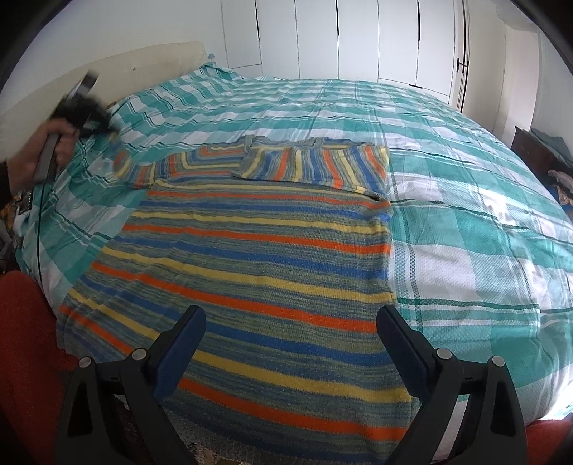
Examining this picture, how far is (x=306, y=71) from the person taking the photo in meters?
1.696

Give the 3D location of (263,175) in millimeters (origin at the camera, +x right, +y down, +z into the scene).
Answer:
(-42, -110, 332)

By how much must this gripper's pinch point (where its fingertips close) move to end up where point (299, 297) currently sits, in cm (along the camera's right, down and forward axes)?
(0.6, 0.5, 4.5)

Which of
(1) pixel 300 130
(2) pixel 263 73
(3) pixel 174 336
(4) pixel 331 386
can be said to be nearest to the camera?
(3) pixel 174 336

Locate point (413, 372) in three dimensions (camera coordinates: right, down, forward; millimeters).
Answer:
(48, 49, 65)

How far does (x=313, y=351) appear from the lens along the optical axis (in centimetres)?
13.7

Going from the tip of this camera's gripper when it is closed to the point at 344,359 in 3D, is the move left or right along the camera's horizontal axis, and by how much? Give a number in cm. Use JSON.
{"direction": "right", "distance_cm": 3.6}

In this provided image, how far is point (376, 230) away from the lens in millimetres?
216

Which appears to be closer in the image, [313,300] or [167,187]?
[313,300]

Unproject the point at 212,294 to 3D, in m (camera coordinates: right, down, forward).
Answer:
(-0.067, 0.042, 0.180)

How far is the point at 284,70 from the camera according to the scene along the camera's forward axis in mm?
1736

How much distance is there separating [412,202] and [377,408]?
25.6 centimetres

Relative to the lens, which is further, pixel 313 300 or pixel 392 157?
pixel 392 157

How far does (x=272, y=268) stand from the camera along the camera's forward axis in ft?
0.647

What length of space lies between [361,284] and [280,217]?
0.396 feet

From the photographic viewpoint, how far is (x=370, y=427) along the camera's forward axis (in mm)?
92

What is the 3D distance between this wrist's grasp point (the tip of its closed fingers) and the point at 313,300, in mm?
46

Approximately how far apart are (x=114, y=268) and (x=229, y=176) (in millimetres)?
231

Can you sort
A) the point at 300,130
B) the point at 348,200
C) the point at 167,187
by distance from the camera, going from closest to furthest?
the point at 348,200 → the point at 167,187 → the point at 300,130

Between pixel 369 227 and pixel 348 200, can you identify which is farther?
pixel 348 200

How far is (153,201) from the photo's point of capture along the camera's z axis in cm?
30.5

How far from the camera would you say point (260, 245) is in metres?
0.221

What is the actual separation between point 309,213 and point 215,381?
7.71 inches

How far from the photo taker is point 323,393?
114mm

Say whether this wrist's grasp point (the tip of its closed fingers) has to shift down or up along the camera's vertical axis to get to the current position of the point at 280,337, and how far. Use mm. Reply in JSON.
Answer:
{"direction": "down", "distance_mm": 29}

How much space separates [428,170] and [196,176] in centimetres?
41.8

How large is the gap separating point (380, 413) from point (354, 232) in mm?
171
